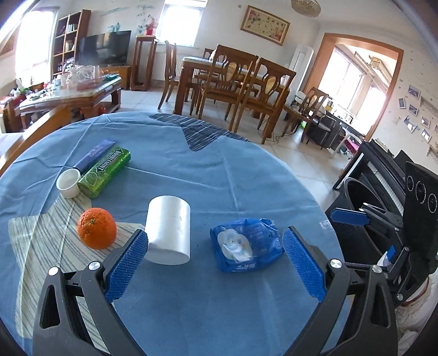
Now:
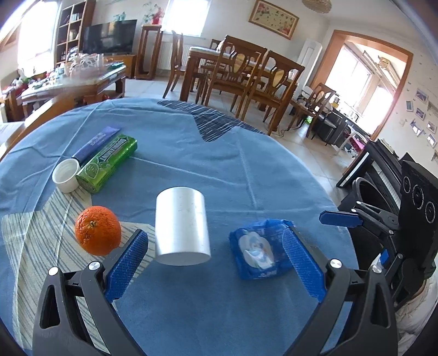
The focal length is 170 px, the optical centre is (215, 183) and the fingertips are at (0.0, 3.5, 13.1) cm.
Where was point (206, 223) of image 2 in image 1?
[189, 227]
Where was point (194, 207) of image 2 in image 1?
[180, 214]
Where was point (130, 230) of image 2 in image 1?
[125, 229]
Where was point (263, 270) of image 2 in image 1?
[240, 263]
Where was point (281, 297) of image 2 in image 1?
[260, 290]
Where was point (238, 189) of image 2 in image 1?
[221, 193]
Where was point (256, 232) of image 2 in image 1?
[234, 229]
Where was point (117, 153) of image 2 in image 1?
[113, 163]
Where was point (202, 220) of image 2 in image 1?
[186, 225]
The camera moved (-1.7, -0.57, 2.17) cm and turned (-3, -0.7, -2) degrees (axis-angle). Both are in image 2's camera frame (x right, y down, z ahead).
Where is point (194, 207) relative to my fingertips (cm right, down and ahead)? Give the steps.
In image 1: (180, 214)
Lens distortion: too large to triangulate
Depth by eye ~ 11.8 cm
Right of the camera = (x - centre x) * depth / focal length = (194 - 215) * 11.8 / 170 = -1.5 cm
Down from the camera = (y - centre y) * depth / focal length = (207 - 183) * 11.8 / 170 = 1.7 cm
From the fingertips = (right, down, depth) - fingertips = (-1.5, 1.7, 11.8) - (0.0, 3.5, 13.1) = (-1.5, -1.8, -1.3) cm
Is that point where the fingertips would close? no
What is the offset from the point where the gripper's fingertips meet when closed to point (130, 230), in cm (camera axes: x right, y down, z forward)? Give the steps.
In image 1: (125, 229)
Lens distortion: large, but it has little effect on this depth
Corrected for the turn = (125, 229) rotated by (3, 0.7, 2) degrees = (127, 216)
Disparity in y = 216 - 230 = -14 px
Pixels from centre = 216 - 183 = 33 px
Depth = (focal length * move down - pixels from centre * move ahead) / disparity = (170 * (-0.57) - 33 * 2.17) / (-14) = (-96.9 - 71.61) / (-14) = -168.51 / (-14) = 12.0 cm
Right of the camera ~ -6.9 cm
Down from the camera ~ 3.9 cm
From the fingertips = (right, down, depth) - fingertips = (-6.9, 3.9, 12.0) - (0.0, 3.5, 13.1) = (-6.9, 0.4, -1.1) cm
Is that point where the fingertips would close? no
